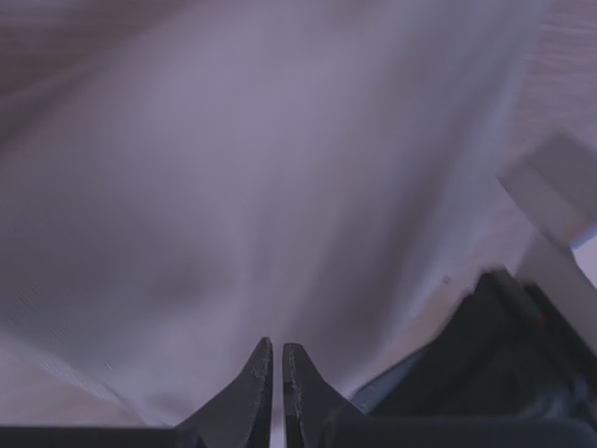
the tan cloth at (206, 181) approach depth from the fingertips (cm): 5.4
